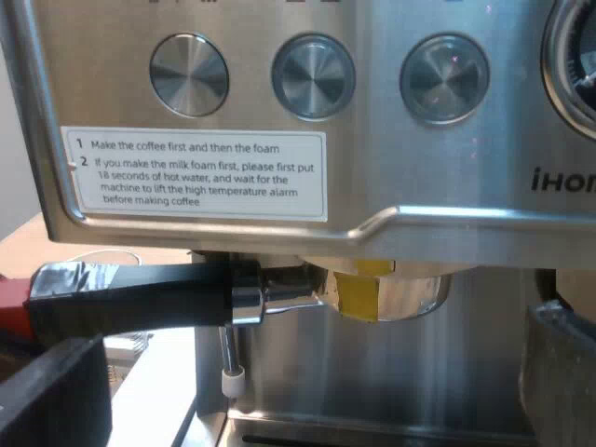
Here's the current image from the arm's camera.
Is distance camera to the gauge at <579, 56> smaller than 200 millimetres?

Yes

Which of the two, pixel <286, 305> or pixel <412, 212>, is further from the camera?

Pixel <286, 305>

I'd like the distance from the camera to the printed instruction label at <196, 174>. I need it in millimeters. A rough figure will do. Spell it out.

One hundred fifty-four millimetres

Say the depth of the holder at <400, 289>. I need it in millimeters. A rough figure will do. Spell it out.

Two hundred seven millimetres

Where along the depth axis is pixel <314, 90>, counting from the camera? I need it in millimeters. A rough figure will do. Spell it out.

One hundred thirty-nine millimetres

